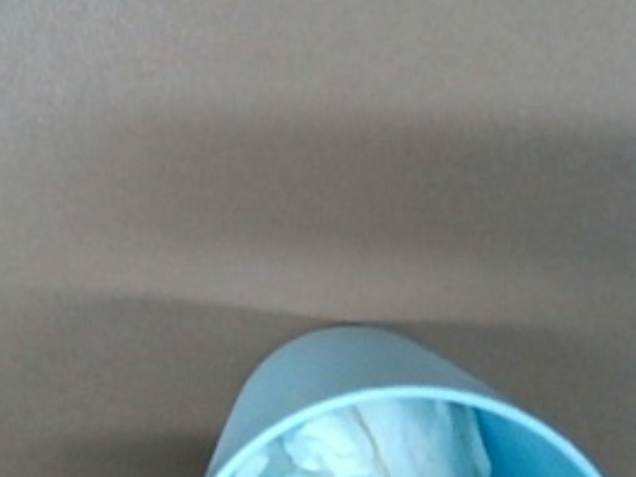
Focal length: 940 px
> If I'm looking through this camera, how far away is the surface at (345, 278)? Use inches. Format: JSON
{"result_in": 8.8}
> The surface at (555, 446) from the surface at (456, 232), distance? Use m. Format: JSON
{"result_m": 0.076}
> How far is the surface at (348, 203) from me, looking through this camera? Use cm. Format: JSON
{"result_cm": 22.0}
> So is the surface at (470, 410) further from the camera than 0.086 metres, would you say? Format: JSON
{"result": true}
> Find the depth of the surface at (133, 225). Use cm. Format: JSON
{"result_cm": 21.5}
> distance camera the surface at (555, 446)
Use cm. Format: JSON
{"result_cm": 15.7}
